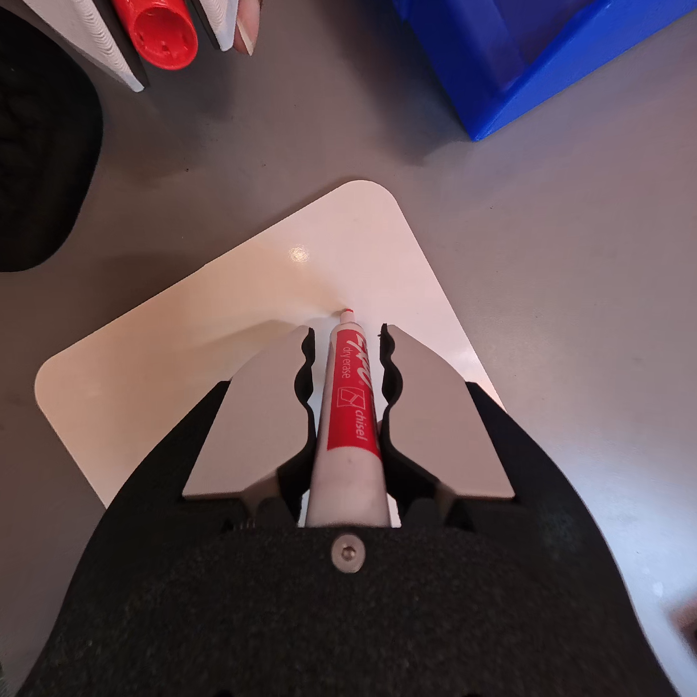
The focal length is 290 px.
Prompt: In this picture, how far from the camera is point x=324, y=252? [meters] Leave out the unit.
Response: 0.161

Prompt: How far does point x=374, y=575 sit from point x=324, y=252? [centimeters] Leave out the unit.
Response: 14.6

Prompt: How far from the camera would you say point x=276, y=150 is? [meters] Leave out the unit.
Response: 0.158

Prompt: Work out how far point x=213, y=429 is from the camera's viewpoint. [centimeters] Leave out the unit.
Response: 7.7

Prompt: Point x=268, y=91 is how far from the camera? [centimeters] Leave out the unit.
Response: 15.6

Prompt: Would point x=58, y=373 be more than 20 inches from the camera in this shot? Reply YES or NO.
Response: NO.

